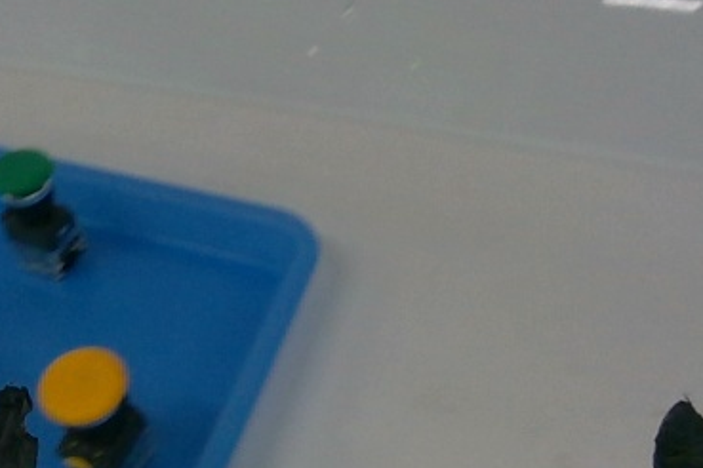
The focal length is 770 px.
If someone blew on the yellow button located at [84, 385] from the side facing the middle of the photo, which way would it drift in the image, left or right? left
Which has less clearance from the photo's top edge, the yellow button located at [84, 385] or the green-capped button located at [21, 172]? the green-capped button
